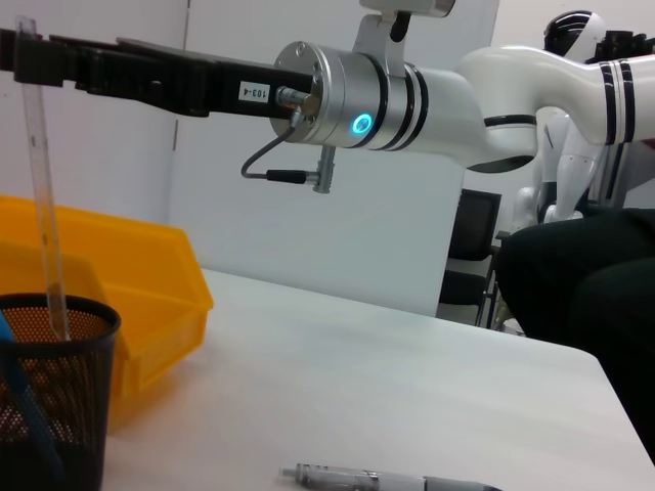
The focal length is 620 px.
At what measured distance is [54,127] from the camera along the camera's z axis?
2.083 ft

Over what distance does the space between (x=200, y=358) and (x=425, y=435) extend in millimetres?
218

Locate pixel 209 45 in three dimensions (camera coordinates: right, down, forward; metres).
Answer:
(-0.151, -0.275, 0.852)

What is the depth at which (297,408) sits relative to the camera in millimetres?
510

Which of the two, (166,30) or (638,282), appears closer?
(166,30)

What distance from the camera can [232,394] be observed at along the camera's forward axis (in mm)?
518

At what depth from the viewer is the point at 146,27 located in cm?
76.8

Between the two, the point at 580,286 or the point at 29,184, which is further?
the point at 580,286

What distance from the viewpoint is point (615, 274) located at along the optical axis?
1.045 metres

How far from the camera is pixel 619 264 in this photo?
106.9cm

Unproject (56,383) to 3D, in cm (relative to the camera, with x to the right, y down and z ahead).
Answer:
(-13.2, 6.8, 31.5)

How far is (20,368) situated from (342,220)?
57.7cm

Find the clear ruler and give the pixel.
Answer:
(43, 194)

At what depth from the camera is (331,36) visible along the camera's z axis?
81.2 cm

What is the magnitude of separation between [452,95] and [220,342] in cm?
32.9

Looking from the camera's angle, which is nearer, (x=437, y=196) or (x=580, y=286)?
(x=437, y=196)

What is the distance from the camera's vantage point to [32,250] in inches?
16.33

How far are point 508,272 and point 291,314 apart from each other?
0.676 metres
